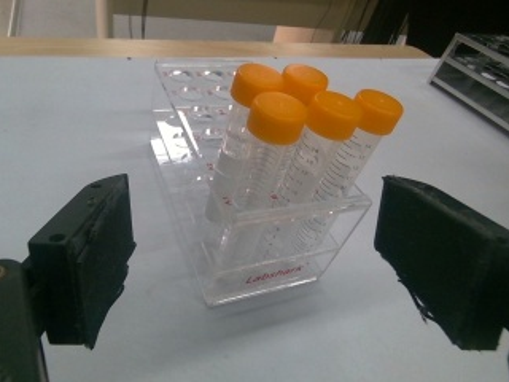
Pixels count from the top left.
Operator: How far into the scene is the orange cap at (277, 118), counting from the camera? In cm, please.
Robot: 12.2cm
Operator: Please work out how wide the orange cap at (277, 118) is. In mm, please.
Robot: 20mm
